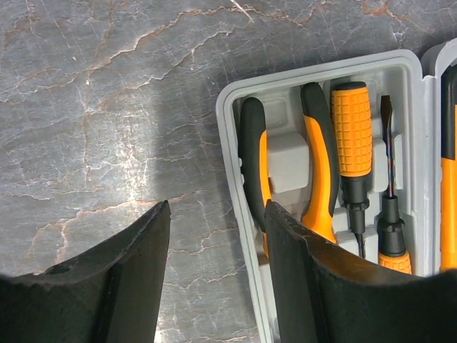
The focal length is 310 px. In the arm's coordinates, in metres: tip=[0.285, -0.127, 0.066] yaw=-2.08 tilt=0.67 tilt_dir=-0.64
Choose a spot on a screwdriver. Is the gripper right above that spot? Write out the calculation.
Screwdriver: pixel (351, 111)
Spot straight below the gripper: (208, 180)
Gap right in the picture ≈ 0.080 m
Gap up in the picture ≈ 0.045 m
Picture right, in the arm's axes = (cos(yaw), sin(yaw)) = (cos(-2.08), sin(-2.08)) = (-0.487, -0.873)
Picture up, in the arm's axes = (-sin(yaw), cos(yaw)) = (0.873, -0.487)
Move = gap right · picture right + gap up · picture up = 0.080 · (-0.487, -0.873) + 0.045 · (0.873, -0.487) = (0.000, -0.092) m
Goal = tip + move = (0.285, -0.127) + (0.000, -0.092) = (0.285, -0.219) m
Distance to move = √(0.000² + (-0.092)²) = 0.092 m
Lined up (within 0.02 m)? 0.092 ≥ 0.02, so no
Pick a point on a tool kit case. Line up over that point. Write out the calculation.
Tool kit case: pixel (404, 77)
Spot straight below the gripper: (208, 180)
Gap right in the picture ≈ 0.113 m
Gap up in the picture ≈ 0.064 m
Picture right, in the arm's axes = (cos(yaw), sin(yaw)) = (cos(-2.08), sin(-2.08)) = (-0.487, -0.873)
Picture up, in the arm's axes = (-sin(yaw), cos(yaw)) = (0.873, -0.487)
Move = gap right · picture right + gap up · picture up = 0.113 · (-0.487, -0.873) + 0.064 · (0.873, -0.487) = (0.001, -0.130) m
Goal = tip + move = (0.285, -0.127) + (0.001, -0.130) = (0.286, -0.257) m
Distance to move = √(0.001² + (-0.130)²) = 0.130 m
Lined up before moving (within 0.02 m)? 0.130 ≥ 0.02, so no
